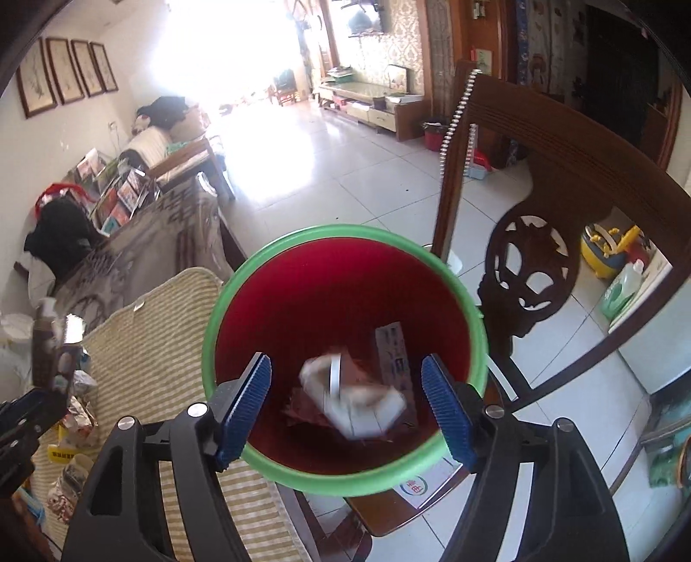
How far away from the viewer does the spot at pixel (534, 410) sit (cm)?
76 cm

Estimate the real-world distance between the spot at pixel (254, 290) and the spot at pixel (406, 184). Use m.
1.68 m

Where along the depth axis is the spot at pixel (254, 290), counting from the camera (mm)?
266 mm

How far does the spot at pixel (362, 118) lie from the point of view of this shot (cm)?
240 cm

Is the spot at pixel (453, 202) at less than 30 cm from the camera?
no

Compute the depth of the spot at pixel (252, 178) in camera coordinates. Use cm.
213 cm

